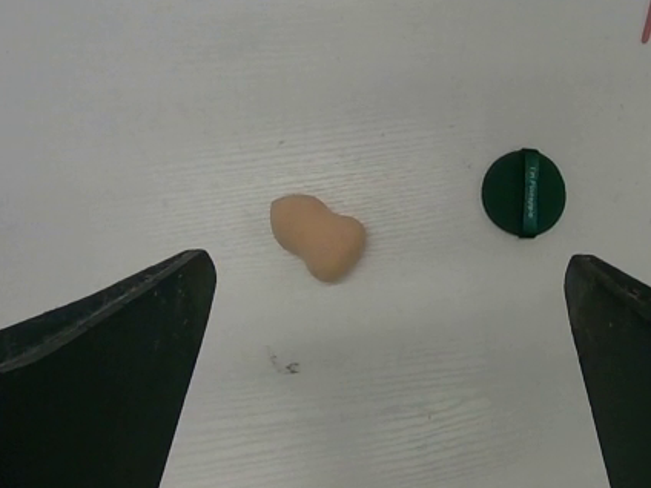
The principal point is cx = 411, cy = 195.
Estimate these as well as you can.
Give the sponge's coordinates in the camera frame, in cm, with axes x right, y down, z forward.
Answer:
(-4.9, 2.3, 31.7)
